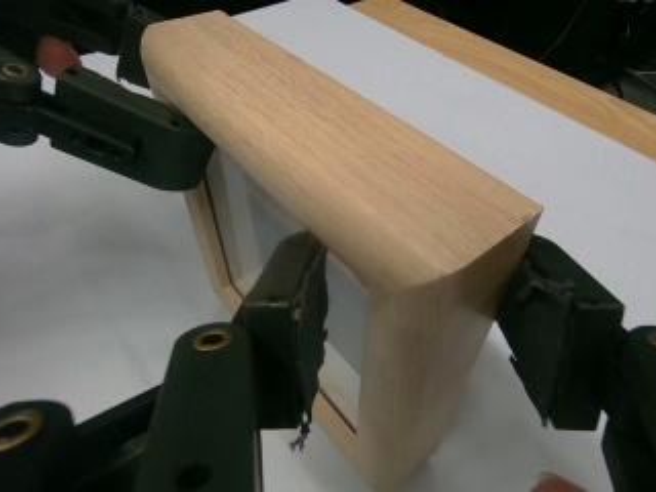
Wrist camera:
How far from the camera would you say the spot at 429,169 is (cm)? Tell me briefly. Roughly 8.1 cm.
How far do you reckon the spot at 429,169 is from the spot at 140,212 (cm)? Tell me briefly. Looks like 23.1 cm.
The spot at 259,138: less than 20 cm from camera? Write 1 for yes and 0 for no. 1
